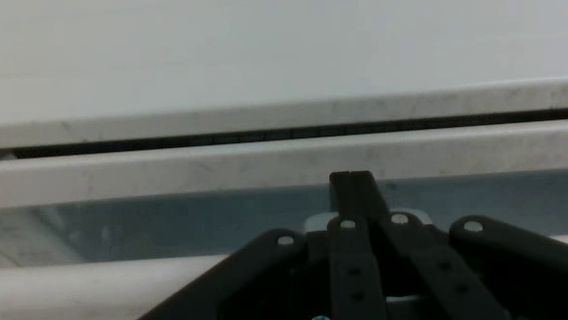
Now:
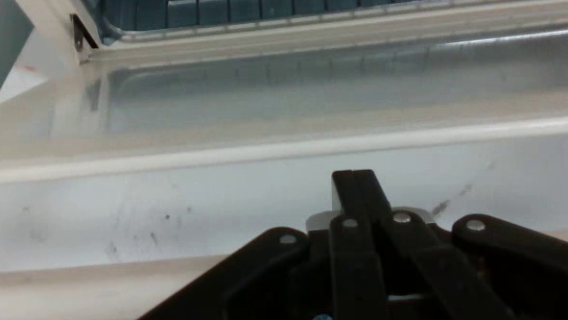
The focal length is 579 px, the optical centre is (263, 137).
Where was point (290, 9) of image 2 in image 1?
hidden
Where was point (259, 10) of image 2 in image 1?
hidden
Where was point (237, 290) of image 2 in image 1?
on the gripper
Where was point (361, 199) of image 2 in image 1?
on the gripper
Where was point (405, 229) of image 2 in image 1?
on the gripper
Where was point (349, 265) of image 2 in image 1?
on the gripper
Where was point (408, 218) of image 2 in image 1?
on the gripper
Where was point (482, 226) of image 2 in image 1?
on the gripper
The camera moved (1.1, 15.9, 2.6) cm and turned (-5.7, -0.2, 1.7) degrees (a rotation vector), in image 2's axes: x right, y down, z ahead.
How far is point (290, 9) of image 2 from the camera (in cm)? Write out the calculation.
Match in image 1: hidden, so can't triangulate
Depth: about 43.8 cm
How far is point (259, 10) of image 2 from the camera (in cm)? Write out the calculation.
Match in image 1: hidden, so can't triangulate
Depth: about 43.8 cm
